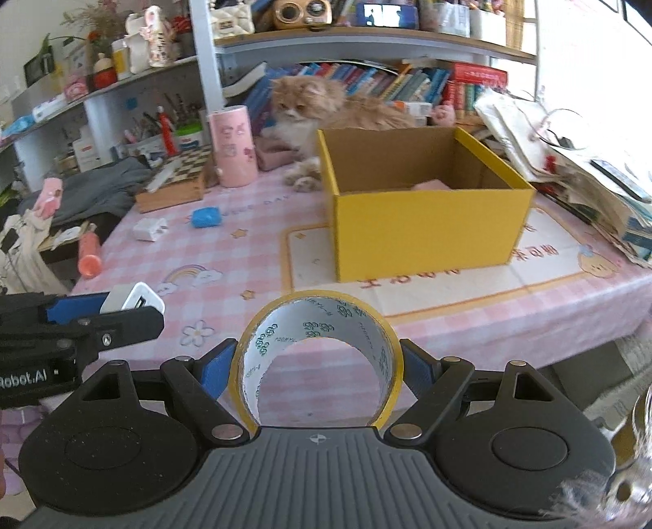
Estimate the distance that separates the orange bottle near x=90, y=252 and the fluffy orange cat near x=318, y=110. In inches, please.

21.0 inches

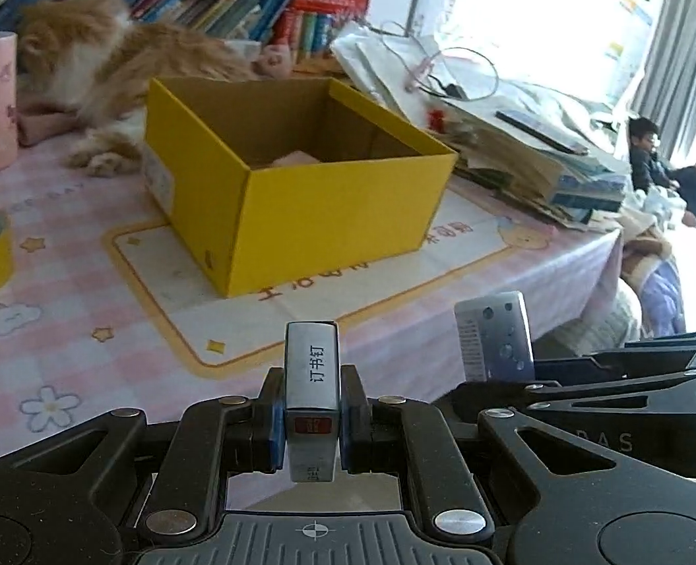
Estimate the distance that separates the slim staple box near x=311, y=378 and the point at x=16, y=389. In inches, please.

9.7 inches

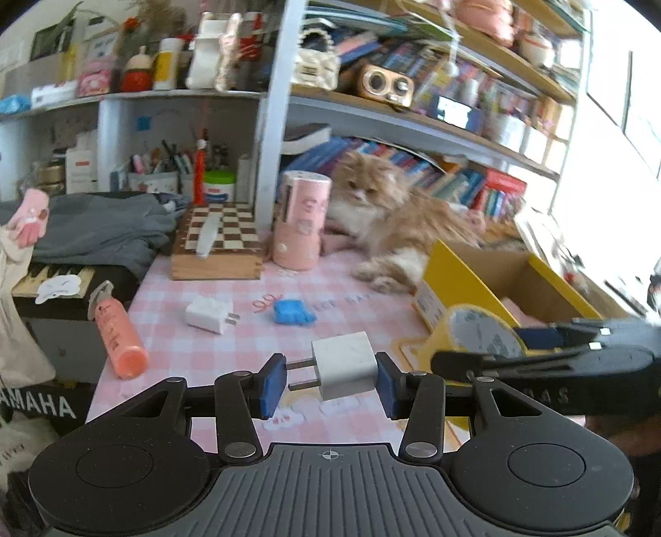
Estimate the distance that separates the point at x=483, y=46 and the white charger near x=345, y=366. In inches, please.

35.9 inches

